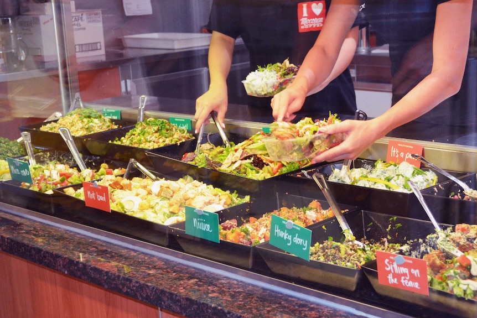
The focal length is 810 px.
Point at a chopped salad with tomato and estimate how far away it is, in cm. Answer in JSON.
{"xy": [243, 159], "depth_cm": 212.0}
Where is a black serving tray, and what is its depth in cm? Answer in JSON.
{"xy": [119, 219], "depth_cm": 199.7}
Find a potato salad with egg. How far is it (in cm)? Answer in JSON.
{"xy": [163, 197], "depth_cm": 207.0}
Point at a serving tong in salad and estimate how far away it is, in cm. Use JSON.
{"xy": [436, 226], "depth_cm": 176.6}
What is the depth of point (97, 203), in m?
2.028
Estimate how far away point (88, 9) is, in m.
3.114
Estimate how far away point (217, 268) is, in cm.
183.4
